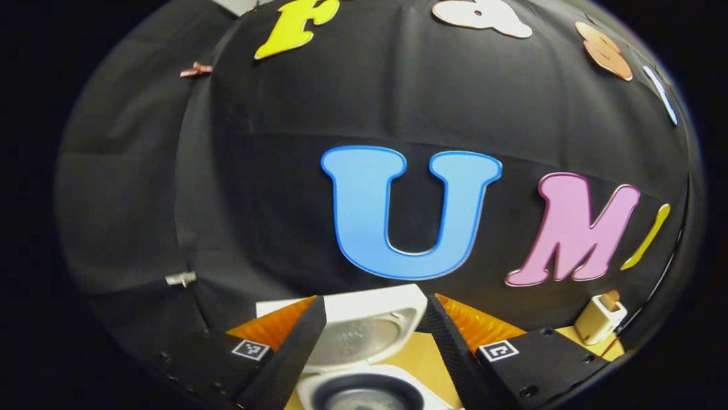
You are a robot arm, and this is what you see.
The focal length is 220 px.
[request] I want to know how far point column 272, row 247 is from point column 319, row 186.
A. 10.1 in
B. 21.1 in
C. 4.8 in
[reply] A
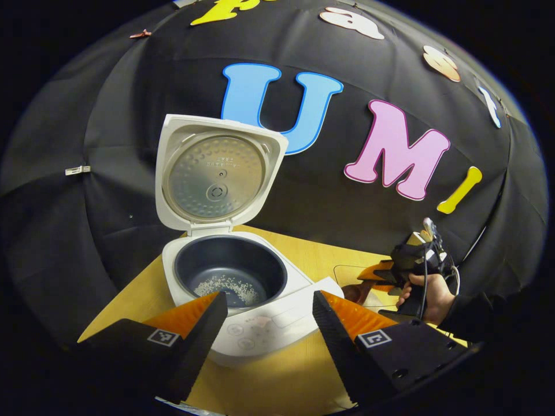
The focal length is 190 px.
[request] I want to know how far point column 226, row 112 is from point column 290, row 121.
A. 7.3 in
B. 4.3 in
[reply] A
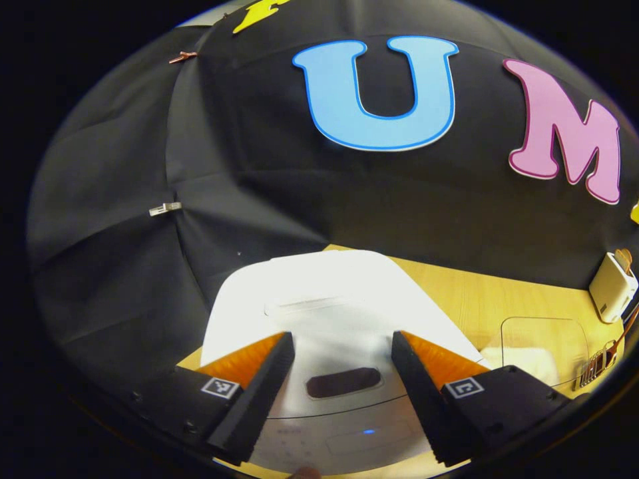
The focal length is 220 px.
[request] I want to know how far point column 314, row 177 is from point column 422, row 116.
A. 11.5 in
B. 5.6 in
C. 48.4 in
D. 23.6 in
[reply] A
